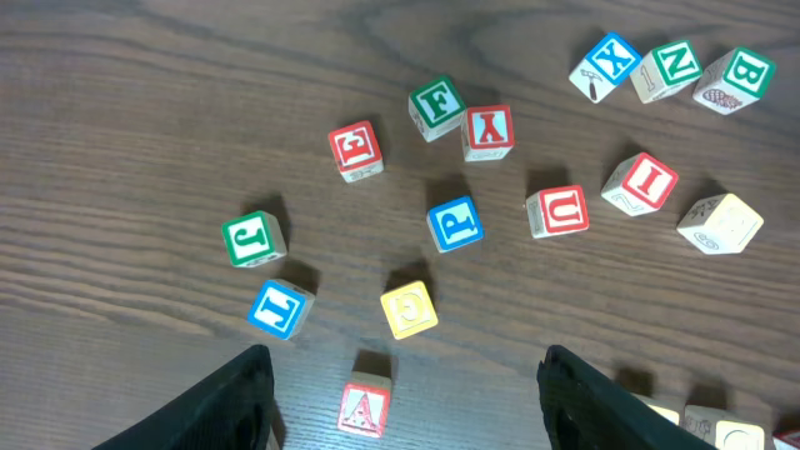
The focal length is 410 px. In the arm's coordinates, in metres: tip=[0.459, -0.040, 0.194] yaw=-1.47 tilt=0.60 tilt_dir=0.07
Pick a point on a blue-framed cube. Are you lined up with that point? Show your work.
Blue-framed cube: at (454, 220)
Going straight down, the gripper lands at: (395, 315)
Error right in the picture ≈ 0.038 m
Error up in the picture ≈ 0.062 m
Picture right, in the arm's axes = (cos(yaw), sin(yaw)) = (cos(-1.47), sin(-1.47)) = (0.101, -0.995)
Picture up, in the arm's axes = (-sin(yaw), cos(yaw)) = (0.995, 0.101)
Move = error right * picture right + error up * picture up = 0.038 * (0.101, -0.995) + 0.062 * (0.995, 0.101) = (0.066, -0.032) m
Goal = tip + move = (0.459, -0.040) + (0.066, -0.032) = (0.525, -0.072) m
Length of the move = sqrt(0.066^2 + (-0.032)^2) = 0.073 m
Lined up (within 0.02 m)? 0.073 >= 0.02, so no
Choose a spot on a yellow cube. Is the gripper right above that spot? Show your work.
Yellow cube: at (406, 304)
Going straight down, the gripper lands at: (395, 315)
Error right in the picture ≈ 0.008 m
Error up in the picture ≈ 0.007 m
Picture right, in the arm's axes = (cos(yaw), sin(yaw)) = (cos(-1.47), sin(-1.47)) = (0.101, -0.995)
Picture up, in the arm's axes = (-sin(yaw), cos(yaw)) = (0.995, 0.101)
Move = error right * picture right + error up * picture up = 0.008 * (0.101, -0.995) + 0.007 * (0.995, 0.101) = (0.008, -0.007) m
Goal = tip + move = (0.459, -0.040) + (0.008, -0.007) = (0.467, -0.047) m
Length of the move = sqrt(0.008^2 + (-0.007)^2) = 0.011 m
Lined up (within 0.02 m)? 0.011 < 0.02, so yes
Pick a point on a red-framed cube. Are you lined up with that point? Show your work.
Red-framed cube: at (354, 143)
Going straight down, the gripper lands at: (395, 315)
Error right in the picture ≈ -0.029 m
Error up in the picture ≈ 0.114 m
Picture right, in the arm's axes = (cos(yaw), sin(yaw)) = (cos(-1.47), sin(-1.47)) = (0.101, -0.995)
Picture up, in the arm's axes = (-sin(yaw), cos(yaw)) = (0.995, 0.101)
Move = error right * picture right + error up * picture up = -0.029 * (0.101, -0.995) + 0.114 * (0.995, 0.101) = (0.111, 0.040) m
Goal = tip + move = (0.459, -0.040) + (0.111, 0.040) = (0.570, 0.000) m
Length of the move = sqrt(0.111^2 + 0.040^2) = 0.118 m
Lined up (within 0.02 m)? 0.118 >= 0.02, so no
